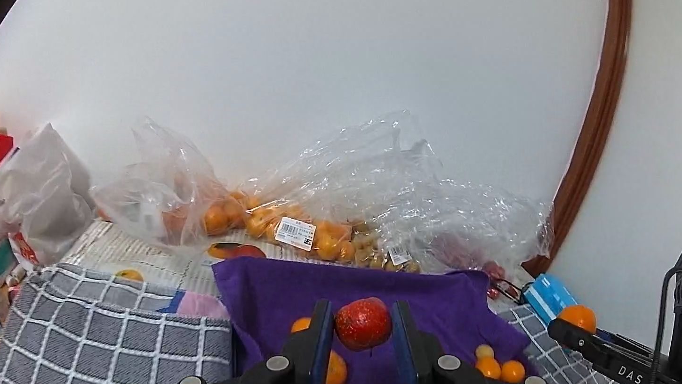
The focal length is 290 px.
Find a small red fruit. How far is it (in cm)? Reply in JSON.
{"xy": [362, 323], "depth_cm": 11.5}
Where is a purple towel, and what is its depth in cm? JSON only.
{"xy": [265, 293], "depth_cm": 29.9}
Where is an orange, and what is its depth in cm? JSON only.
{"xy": [581, 316], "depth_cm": 19.0}
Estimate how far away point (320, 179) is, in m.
0.417
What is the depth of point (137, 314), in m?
0.214
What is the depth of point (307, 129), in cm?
43.4
